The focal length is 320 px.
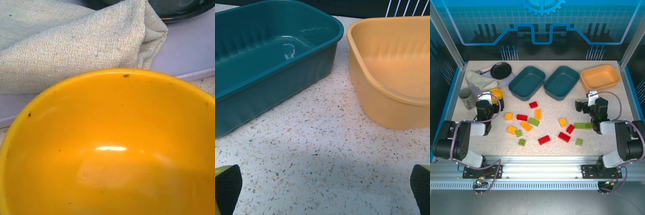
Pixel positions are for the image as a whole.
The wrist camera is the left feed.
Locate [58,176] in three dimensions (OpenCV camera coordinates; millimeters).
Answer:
(-25, 36, 164)

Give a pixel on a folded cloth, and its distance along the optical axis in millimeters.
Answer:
(10, 27), 238 millimeters

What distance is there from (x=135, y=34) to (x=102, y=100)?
0.05m

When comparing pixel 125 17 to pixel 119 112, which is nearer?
pixel 119 112

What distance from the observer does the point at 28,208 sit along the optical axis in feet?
0.44

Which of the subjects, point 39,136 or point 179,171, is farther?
point 179,171

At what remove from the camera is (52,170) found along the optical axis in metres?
0.16

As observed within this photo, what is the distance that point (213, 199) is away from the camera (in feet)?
0.50

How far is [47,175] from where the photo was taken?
0.16 meters

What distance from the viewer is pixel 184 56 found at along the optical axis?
0.26 metres

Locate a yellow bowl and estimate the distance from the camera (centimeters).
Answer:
(133, 183), 17.6 centimeters

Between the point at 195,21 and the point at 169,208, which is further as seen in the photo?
the point at 195,21

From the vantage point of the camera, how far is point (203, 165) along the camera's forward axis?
0.532ft

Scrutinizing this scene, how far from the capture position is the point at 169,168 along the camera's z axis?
176mm

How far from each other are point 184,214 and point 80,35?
117mm

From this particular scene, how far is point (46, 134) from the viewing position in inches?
6.09

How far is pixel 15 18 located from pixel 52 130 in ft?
0.45

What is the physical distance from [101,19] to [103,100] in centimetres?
5.6

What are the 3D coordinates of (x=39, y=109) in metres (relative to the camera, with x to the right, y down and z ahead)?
(-0.032, 0.001, 0.150)
